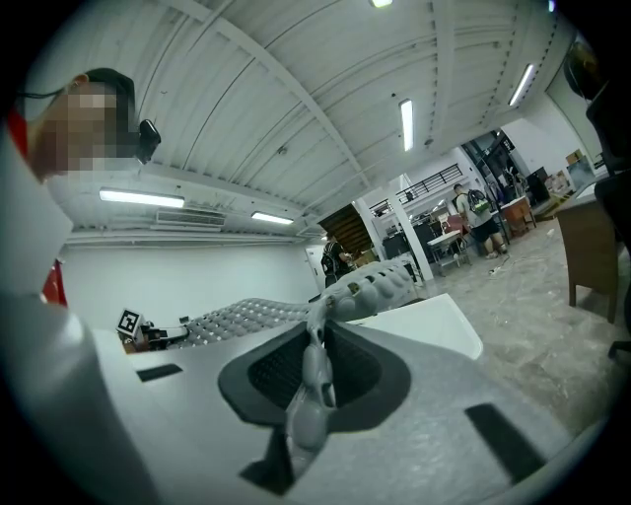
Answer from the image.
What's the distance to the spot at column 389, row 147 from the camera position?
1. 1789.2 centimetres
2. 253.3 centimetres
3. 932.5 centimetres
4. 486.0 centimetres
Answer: 2.
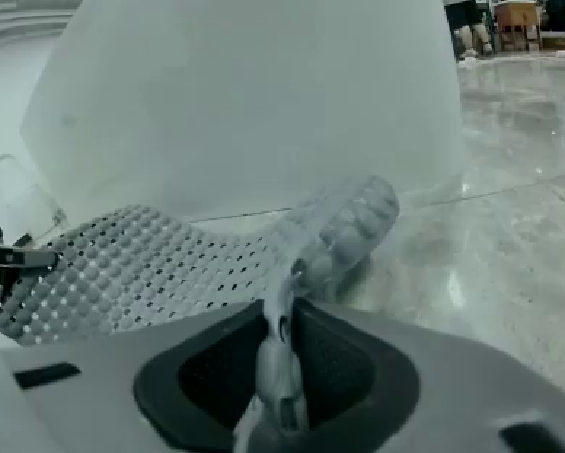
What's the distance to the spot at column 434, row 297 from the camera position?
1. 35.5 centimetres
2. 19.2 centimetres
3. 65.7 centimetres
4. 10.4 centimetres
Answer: 2.
